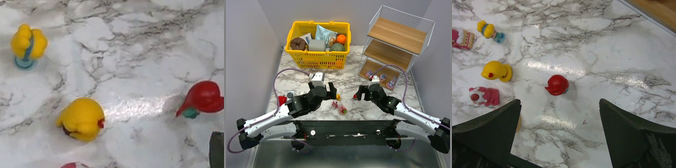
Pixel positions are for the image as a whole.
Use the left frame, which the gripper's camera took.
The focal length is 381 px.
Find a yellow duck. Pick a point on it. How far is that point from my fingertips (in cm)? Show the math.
Where the fingertips would meet: pixel (101, 142), depth: about 14.9 cm
Yellow duck: pixel (81, 119), depth: about 32.9 cm
Ahead = object depth - fingertip depth = 32.9 - 14.9 = 18.0 cm
Right of the fingertips: about -2.5 cm
Down from the fingertips: about 0.3 cm
Total distance = sqrt(ahead^2 + right^2 + down^2) = sqrt(18.0^2 + (-2.5)^2 + 0.3^2) = 18.2 cm
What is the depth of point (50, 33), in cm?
39.4
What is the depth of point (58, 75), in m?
0.39
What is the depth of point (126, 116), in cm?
39.9
